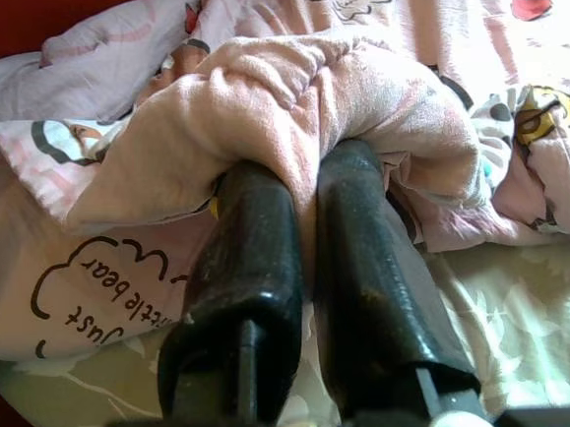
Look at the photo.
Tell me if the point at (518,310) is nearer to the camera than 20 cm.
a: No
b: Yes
a: No
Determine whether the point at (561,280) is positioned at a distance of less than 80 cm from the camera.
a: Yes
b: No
a: Yes
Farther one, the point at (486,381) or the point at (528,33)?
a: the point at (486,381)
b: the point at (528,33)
b: the point at (528,33)
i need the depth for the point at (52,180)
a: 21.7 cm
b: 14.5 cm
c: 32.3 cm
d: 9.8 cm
c: 32.3 cm
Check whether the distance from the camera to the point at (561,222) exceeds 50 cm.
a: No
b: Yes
a: No
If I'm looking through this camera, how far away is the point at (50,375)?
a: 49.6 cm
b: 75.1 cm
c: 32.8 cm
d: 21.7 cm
c: 32.8 cm
